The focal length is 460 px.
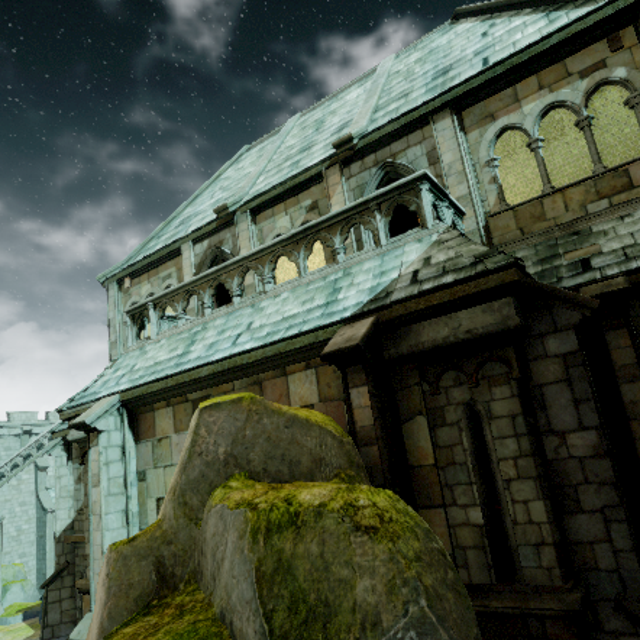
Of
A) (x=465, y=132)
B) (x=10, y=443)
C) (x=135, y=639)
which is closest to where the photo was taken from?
(x=135, y=639)

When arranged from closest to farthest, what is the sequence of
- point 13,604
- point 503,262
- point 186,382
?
point 503,262 < point 186,382 < point 13,604

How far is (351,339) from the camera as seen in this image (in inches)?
268

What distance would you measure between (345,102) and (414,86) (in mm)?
4031

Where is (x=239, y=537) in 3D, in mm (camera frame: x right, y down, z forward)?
(-727, 1995, 4231)

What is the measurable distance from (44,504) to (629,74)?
140ft

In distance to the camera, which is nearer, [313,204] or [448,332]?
[448,332]

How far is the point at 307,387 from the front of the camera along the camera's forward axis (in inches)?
325

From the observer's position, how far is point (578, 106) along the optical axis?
9.24 meters

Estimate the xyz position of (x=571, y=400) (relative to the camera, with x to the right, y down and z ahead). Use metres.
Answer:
(3.45, 1.10, 6.13)

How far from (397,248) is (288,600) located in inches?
241

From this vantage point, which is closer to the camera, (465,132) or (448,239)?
(448,239)

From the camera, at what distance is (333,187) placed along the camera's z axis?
1250cm

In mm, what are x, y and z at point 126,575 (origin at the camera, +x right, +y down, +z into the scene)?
(-2208, 2940, 5383)

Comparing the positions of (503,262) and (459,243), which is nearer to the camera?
(503,262)

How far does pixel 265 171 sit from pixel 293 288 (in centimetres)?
766

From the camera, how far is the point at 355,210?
364 inches

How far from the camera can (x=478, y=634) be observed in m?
3.41

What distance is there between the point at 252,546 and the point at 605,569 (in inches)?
183

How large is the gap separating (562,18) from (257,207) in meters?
8.95

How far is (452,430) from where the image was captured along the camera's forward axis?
21.9 ft

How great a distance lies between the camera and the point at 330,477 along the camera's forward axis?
5779 millimetres

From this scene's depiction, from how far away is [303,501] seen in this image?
4263 millimetres
